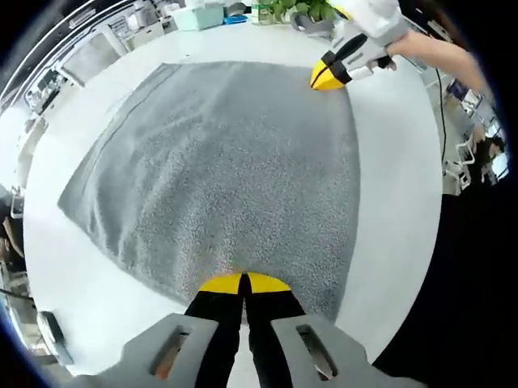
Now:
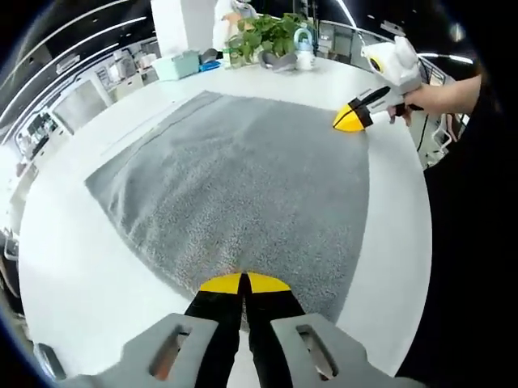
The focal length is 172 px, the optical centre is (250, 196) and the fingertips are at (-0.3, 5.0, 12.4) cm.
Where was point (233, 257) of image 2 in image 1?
[230, 260]
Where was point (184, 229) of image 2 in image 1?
[172, 239]
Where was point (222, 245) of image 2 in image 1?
[216, 248]
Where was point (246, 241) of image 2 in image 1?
[239, 241]
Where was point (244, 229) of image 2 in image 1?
[235, 227]
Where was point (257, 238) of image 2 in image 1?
[250, 235]
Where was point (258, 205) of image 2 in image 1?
[245, 196]
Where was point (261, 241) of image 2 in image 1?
[254, 237]
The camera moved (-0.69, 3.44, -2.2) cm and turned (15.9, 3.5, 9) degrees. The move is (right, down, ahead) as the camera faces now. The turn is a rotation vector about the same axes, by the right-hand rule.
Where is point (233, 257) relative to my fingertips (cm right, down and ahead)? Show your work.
Match in image 1: (230, 260)
Lens distortion: small
Without the rotation = (230, 260) rotated by (-15.9, -3.5, -9) degrees = (231, 327)
Parallax in y = 327 - 257 = 70 px
Pixels from centre = 327 - 196 = 131 px
Depth = (focal length * move down - pixels from centre * move ahead) / parallax = (172 * 3.44 - 131 * (-2.2)) / 70 = (591.68 - (-288.2)) / 70 = 879.88 / 70 = 12.6 cm
Right of the camera ~ -1.3 cm
Down from the camera ~ 4.7 cm
From the fingertips = (right, down, depth) - fingertips = (-1.3, 4.7, 12.6) - (-0.3, 5.0, 12.4) = (-1.0, -0.3, 0.2) cm
Between the fingers? yes
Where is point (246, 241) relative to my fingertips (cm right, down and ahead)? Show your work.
Match in image 1: (239, 241)
Lens distortion: small
Without the rotation = (239, 241) rotated by (-15.9, -3.5, -9) degrees = (239, 300)
Parallax in y = 300 - 241 = 59 px
Pixels from centre = 300 - 196 = 104 px
Depth = (focal length * move down - pixels from centre * move ahead) / parallax = (172 * 3.44 - 104 * (-2.2)) / 59 = (591.68 - (-228.8)) / 59 = 820.48 / 59 = 13.9 cm
Right of the camera = (x - centre x) * depth / focal length = (246 - 250) * 13.9 / 172 = -0.3 cm
Down from the camera = (y - centre y) * depth / focal length = (241 - 196) * 13.9 / 172 = 3.6 cm
From the fingertips = (right, down, depth) - fingertips = (-0.3, 3.6, 13.9) - (-0.3, 5.0, 12.4) = (0.0, -1.4, 1.5) cm
Between the fingers? maybe
